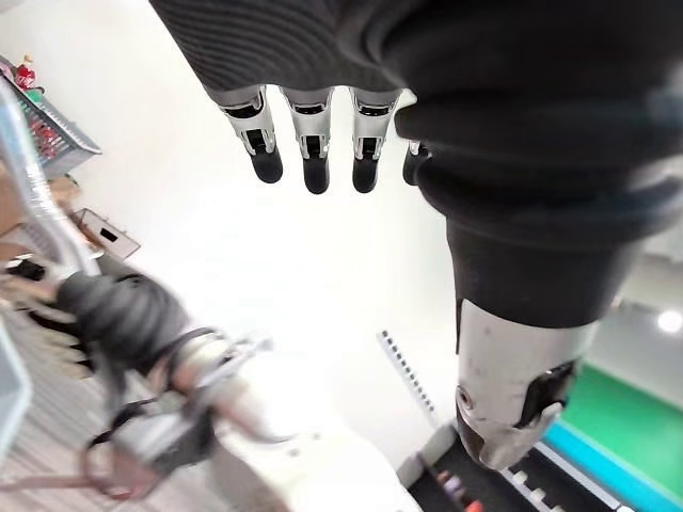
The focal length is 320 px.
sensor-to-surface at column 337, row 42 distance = 7 centimetres
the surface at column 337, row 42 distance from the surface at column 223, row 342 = 22 centimetres
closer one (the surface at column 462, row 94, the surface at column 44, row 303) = the surface at column 462, row 94
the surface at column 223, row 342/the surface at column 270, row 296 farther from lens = the surface at column 270, row 296
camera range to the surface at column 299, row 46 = 7 centimetres
